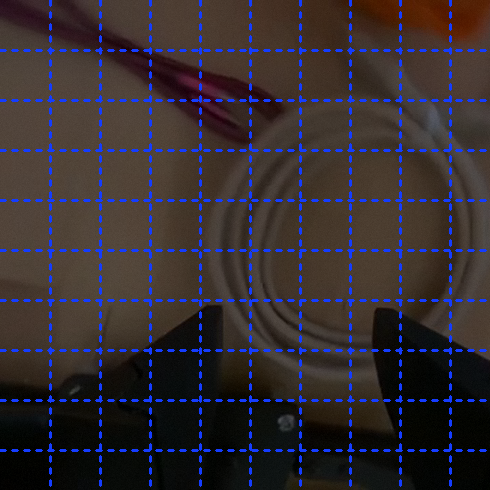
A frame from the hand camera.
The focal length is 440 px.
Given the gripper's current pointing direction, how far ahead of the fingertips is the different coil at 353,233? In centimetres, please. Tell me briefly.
About 12.5 centimeters, forward only.
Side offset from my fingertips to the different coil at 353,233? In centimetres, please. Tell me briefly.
4.1 centimeters to the right to line up with the different coil at 353,233.
